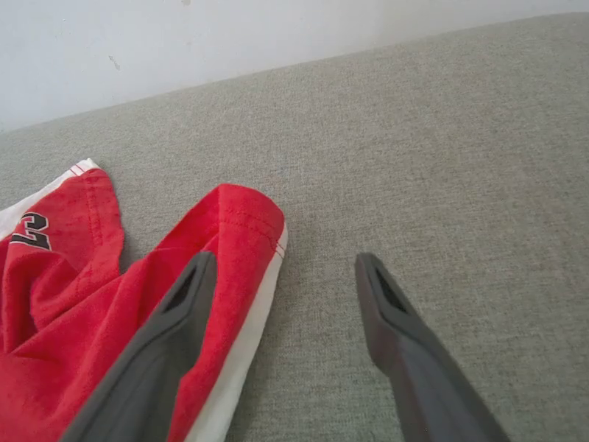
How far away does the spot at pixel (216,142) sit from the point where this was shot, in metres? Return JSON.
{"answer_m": 0.271}
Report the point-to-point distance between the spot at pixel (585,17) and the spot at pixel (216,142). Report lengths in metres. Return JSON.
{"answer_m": 0.340}
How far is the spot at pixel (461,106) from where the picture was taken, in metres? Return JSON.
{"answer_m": 0.247}
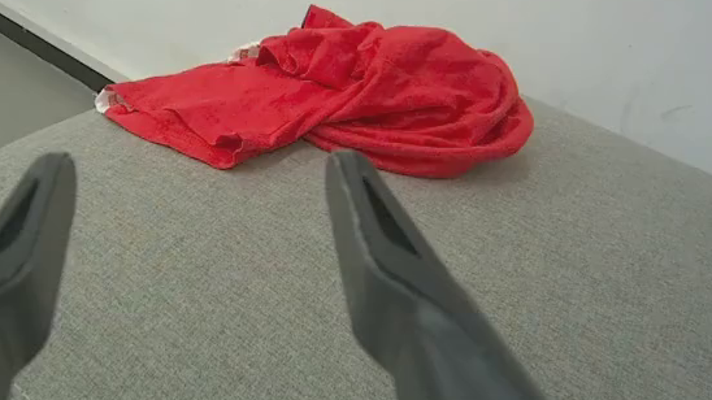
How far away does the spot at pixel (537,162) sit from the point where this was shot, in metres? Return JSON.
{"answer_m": 0.469}
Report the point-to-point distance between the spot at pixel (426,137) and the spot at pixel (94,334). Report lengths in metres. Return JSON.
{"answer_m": 0.220}
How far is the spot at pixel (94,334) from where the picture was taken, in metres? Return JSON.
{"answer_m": 0.288}
